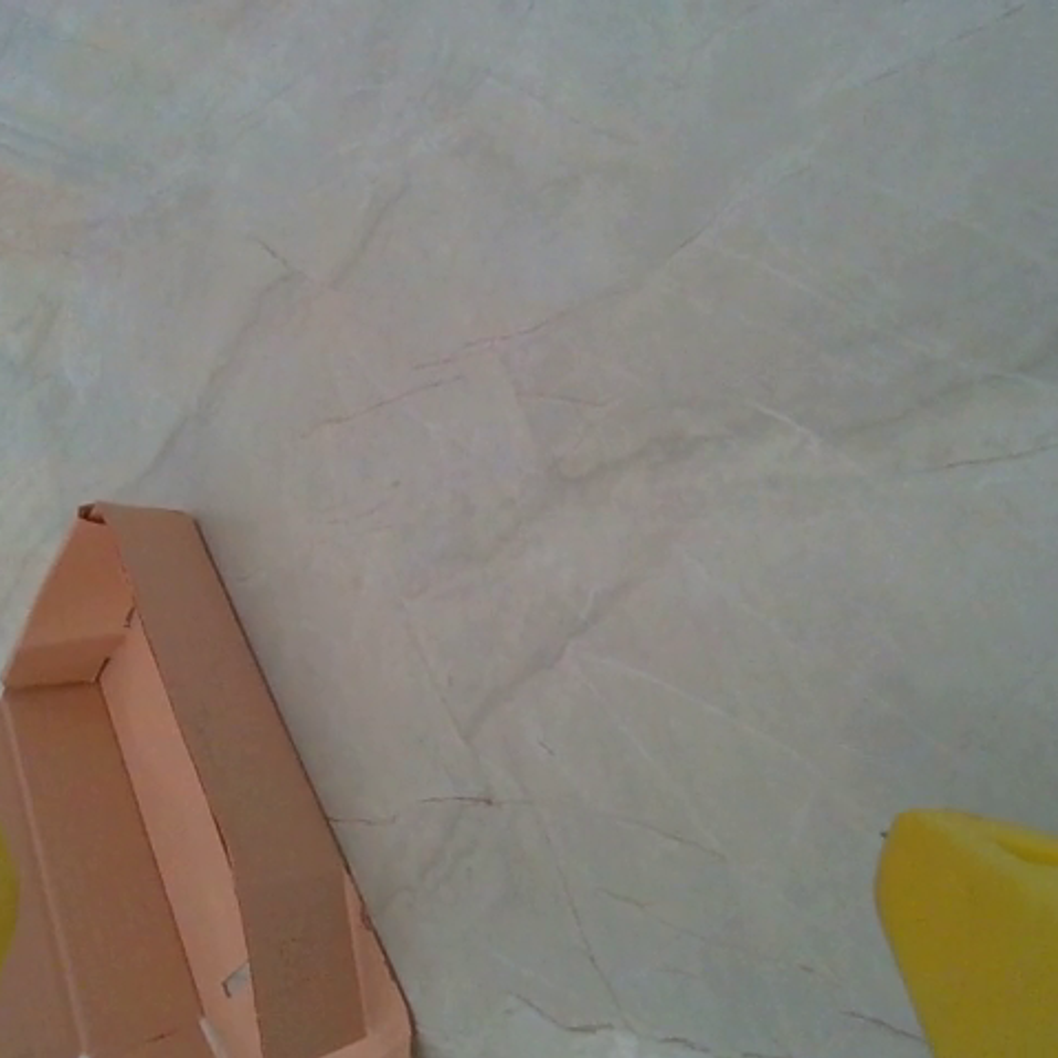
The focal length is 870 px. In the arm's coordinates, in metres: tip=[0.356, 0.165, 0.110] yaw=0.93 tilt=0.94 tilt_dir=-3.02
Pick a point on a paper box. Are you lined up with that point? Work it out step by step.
Paper box: pixel (191, 917)
Going straight down, the gripper lands at: (803, 777)
Offset right in the picture ≈ -0.223 m
Offset up in the picture ≈ -0.064 m
Picture right, in the arm's axes = (cos(yaw), sin(yaw)) = (cos(0.93), sin(0.93)) = (0.598, 0.802)
Picture up, in the arm's axes = (-sin(yaw), cos(yaw)) = (-0.802, 0.598)
Move = offset right · picture right + offset up · picture up = -0.223 · (0.598, 0.802) + (-0.064) · (-0.802, 0.598) = (-0.082, -0.217) m
Target = tip + move = (0.356, 0.165) + (-0.082, -0.217) = (0.274, -0.052) m
Length of the move = √((-0.082)² + (-0.217)²) = 0.232 m
Lined up (within 0.02 m)? 0.232 ≥ 0.02, so no
